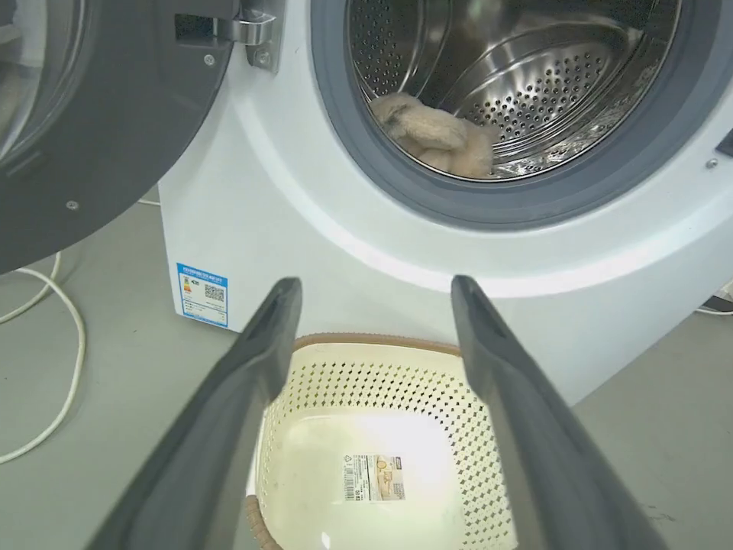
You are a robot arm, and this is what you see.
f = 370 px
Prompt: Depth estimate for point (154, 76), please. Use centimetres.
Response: About 29.0 cm

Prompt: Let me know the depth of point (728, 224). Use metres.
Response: About 0.336 m

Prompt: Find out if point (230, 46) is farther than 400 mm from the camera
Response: No

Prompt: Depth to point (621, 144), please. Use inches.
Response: About 14.2 in

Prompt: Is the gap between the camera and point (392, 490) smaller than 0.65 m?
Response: Yes

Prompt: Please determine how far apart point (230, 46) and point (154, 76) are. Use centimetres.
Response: About 6.4 cm

